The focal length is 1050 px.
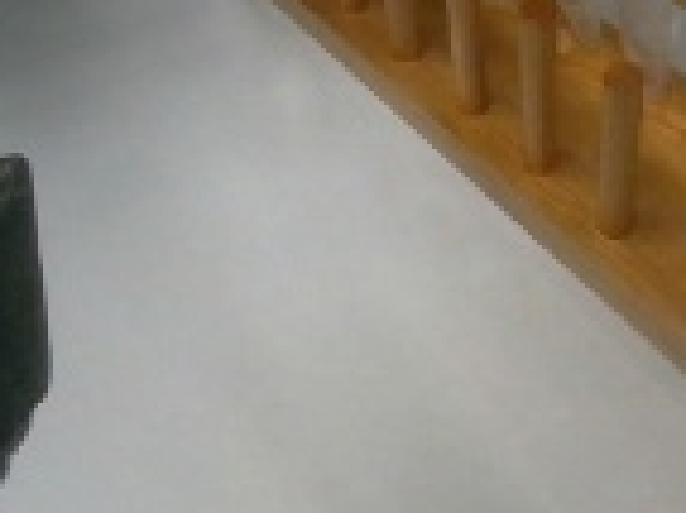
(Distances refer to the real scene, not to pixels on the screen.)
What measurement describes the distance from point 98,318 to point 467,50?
0.13 m

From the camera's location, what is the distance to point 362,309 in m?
0.29

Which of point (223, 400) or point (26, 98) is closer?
point (223, 400)

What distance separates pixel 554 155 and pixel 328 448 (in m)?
0.10

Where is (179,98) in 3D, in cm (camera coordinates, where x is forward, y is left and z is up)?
(34.5, 5.3, 5.2)

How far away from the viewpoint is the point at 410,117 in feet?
1.05

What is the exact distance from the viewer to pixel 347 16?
0.33 meters

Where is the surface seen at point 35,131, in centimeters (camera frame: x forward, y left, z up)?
(34.5, 9.8, 4.1)

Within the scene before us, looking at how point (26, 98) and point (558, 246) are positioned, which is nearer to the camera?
point (558, 246)

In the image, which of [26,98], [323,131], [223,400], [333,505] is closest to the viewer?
[333,505]

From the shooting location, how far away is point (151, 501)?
264 millimetres

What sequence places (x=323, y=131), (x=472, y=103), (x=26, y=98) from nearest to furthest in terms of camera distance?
1. (x=472, y=103)
2. (x=323, y=131)
3. (x=26, y=98)

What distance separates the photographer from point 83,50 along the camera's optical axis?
365 mm

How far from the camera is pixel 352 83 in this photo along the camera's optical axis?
33.8cm

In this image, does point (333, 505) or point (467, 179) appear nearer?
point (333, 505)

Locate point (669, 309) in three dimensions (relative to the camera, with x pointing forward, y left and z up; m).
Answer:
(0.255, -0.081, -0.013)

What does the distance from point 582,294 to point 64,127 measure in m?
0.17

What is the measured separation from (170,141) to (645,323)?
158mm

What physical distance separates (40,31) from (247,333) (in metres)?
0.16

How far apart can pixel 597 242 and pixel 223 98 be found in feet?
0.45

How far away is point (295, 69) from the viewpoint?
0.35 meters

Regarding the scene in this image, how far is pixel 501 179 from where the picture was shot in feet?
0.95

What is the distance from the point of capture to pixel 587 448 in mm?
254
